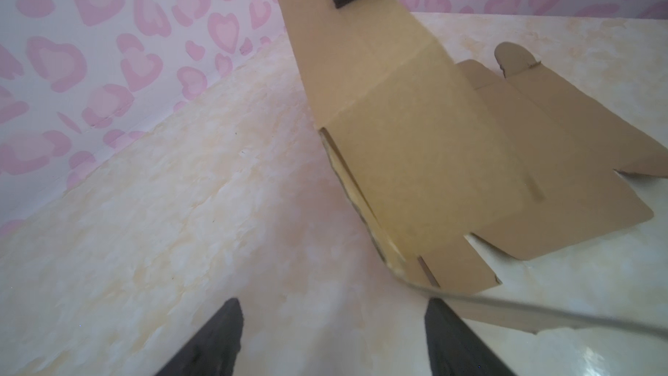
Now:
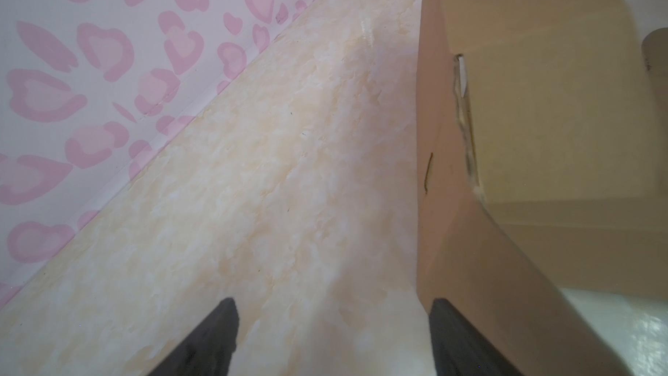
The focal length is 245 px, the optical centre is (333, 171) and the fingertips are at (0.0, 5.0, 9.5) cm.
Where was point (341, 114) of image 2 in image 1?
[280, 136]
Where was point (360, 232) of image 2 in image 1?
[274, 241]
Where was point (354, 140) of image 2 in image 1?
[286, 159]
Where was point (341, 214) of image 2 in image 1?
[260, 225]
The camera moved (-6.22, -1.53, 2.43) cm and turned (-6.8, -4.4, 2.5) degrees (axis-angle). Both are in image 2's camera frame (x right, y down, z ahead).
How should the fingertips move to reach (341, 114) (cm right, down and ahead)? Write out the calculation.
Match in image 1: (280, 136)
Lens distortion: small
Without the rotation = (280, 136) rotated by (6.8, 4.4, -2.5) degrees = (296, 108)
Shift in x = 296 - 341 = -45 px
Pixels from centre = 296 - 333 = -37 px
Depth = (focal length · move right - pixels from centre · move ahead) / shift = (245 · (-6.22) - (-37) · 2.43) / (-45) = (-1523.9 - (-89.91)) / (-45) = -1433.99 / (-45) = 31.9 cm
Right of the camera ≈ 1.0 cm
Down from the camera ≈ -7.0 cm
Offset = (right, down, depth) - fingertips = (1.0, -7.0, 31.9) - (0.0, 5.0, 9.5) = (1.0, -12.0, 22.4) cm
Would the fingertips close on that exact spot? no
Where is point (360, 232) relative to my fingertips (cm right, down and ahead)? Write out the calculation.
Match in image 1: (274, 241)
Lens distortion: small
Without the rotation = (274, 241) rotated by (6.8, 4.4, -2.5) degrees = (297, 212)
Shift in x = 297 - 360 = -63 px
Pixels from centre = 297 - 333 = -36 px
Depth = (focal length · move right - pixels from centre · move ahead) / shift = (245 · (-6.22) - (-36) · 2.43) / (-63) = (-1523.9 - (-87.48)) / (-63) = -1436.42 / (-63) = 22.8 cm
Right of the camera ≈ 2.5 cm
Down from the camera ≈ 5.2 cm
Offset = (right, down, depth) - fingertips = (2.5, 5.2, 22.8) - (0.0, 5.0, 9.5) = (2.5, 0.2, 13.3) cm
Would the fingertips close on that exact spot? no
